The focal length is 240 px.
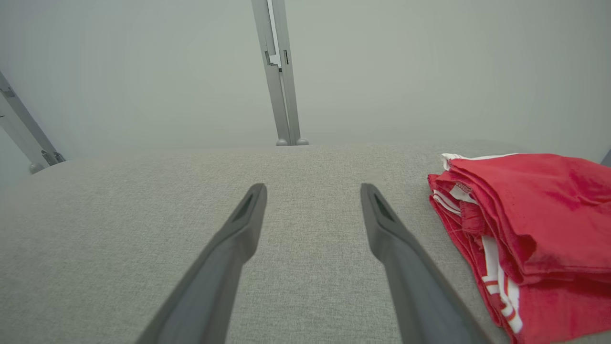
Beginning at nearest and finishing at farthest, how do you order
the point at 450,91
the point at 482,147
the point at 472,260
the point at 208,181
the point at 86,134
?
the point at 472,260 < the point at 208,181 < the point at 482,147 < the point at 450,91 < the point at 86,134

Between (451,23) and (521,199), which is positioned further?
(451,23)

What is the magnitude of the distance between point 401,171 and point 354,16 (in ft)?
1.413

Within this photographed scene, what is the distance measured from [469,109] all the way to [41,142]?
5.092 feet

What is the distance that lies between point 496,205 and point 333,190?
17.8 centimetres

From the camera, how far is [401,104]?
2.176ft

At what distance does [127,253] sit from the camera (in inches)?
10.48

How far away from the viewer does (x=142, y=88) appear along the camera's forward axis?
74.3cm

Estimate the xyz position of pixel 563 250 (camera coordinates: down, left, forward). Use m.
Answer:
(0.058, -0.186, 0.159)

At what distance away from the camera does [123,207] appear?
0.338 m

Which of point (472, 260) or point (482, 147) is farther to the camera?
point (482, 147)

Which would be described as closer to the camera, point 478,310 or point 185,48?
point 478,310

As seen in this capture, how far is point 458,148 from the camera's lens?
404 millimetres

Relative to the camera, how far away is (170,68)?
2.279 feet

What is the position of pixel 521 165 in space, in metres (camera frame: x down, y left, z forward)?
(-0.005, -0.225, 0.237)

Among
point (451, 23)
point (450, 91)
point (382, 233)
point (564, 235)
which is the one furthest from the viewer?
point (450, 91)

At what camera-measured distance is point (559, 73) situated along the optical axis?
560 mm

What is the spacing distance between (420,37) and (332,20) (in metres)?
0.217

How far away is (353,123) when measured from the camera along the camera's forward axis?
715 mm

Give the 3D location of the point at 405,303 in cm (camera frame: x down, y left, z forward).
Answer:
(3.6, -2.7, 6.3)

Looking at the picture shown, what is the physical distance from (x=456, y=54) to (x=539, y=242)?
22.57 inches

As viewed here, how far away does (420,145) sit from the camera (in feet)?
1.385

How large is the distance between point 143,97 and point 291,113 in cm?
49.3
